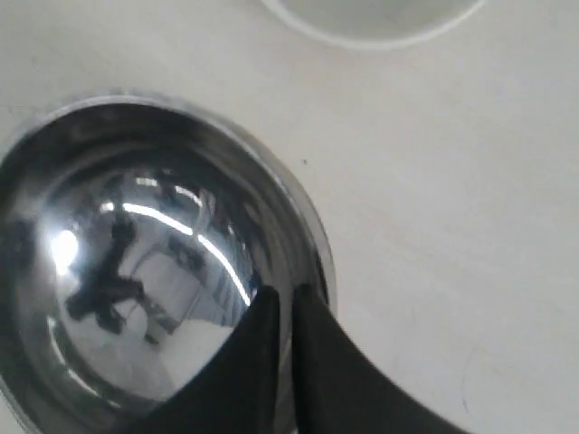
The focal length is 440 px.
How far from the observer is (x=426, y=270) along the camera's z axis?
0.754ft

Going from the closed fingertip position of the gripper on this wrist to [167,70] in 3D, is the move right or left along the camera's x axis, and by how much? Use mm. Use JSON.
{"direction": "left", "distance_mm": 68}

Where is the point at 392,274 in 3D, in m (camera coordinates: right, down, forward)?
(0.054, 0.039, 0.231)

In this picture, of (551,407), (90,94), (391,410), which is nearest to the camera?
(391,410)

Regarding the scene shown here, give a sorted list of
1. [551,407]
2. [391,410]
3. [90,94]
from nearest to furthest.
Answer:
[391,410] < [551,407] < [90,94]

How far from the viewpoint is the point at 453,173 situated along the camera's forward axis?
0.235 meters

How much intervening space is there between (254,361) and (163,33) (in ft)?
0.743

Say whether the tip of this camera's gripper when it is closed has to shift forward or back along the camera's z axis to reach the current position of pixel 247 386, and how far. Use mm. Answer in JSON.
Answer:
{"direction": "back", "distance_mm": 49}

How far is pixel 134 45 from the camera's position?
25.8 cm

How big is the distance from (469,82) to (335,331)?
194 millimetres

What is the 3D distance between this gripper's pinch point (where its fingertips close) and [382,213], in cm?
12.8

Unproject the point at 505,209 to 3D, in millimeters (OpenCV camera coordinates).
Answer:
(111, 6, 230)

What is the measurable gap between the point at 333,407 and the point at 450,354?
0.182 metres

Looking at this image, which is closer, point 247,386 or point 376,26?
point 247,386

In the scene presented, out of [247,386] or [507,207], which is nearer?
[247,386]

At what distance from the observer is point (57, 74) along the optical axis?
25.9cm

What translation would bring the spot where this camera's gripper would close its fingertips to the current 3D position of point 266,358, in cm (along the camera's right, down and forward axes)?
(-0.3, -0.3, -4.0)

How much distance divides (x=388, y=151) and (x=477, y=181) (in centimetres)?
4.8

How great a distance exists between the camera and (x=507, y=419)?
0.218m

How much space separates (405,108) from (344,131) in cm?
3.5

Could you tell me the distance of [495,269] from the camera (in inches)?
8.94

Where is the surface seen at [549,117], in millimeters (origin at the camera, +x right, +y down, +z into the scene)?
(136, -42, 234)

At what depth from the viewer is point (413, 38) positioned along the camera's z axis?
0.190 m

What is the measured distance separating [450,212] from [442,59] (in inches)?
3.28

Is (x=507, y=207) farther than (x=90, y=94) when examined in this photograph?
No

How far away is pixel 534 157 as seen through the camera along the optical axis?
0.232 meters

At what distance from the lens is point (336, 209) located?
238 mm
